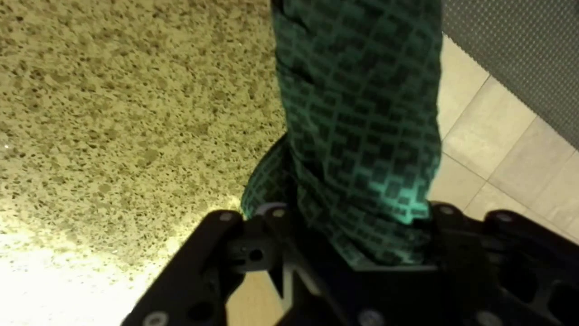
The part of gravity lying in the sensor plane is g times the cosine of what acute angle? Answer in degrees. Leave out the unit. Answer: 63
